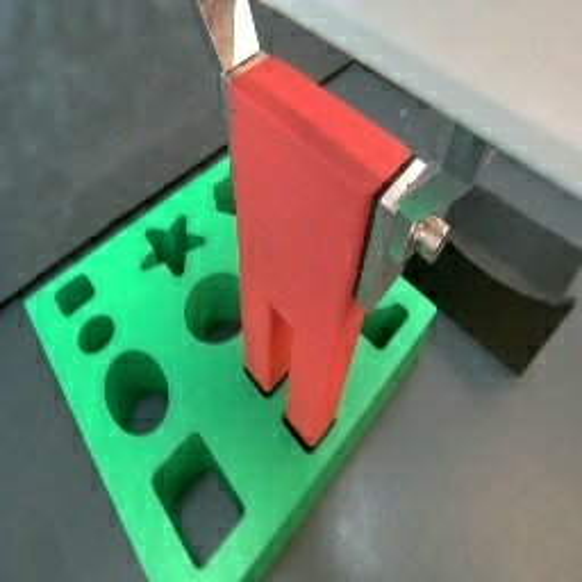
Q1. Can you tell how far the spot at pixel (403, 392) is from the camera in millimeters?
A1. Its depth is about 289 mm.

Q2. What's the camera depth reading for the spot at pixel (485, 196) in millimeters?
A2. It's roughly 355 mm from the lens.

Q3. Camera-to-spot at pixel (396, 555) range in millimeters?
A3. Approximately 233 mm.

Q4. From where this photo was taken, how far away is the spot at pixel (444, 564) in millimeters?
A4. That's 230 mm.

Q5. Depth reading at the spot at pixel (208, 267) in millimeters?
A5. I'd say 292 mm.

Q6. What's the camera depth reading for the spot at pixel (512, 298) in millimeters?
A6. 269 mm or so.

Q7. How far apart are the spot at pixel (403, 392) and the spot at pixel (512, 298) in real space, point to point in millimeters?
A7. Approximately 98 mm.

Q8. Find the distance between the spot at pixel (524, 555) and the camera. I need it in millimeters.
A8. Depth: 232 mm.

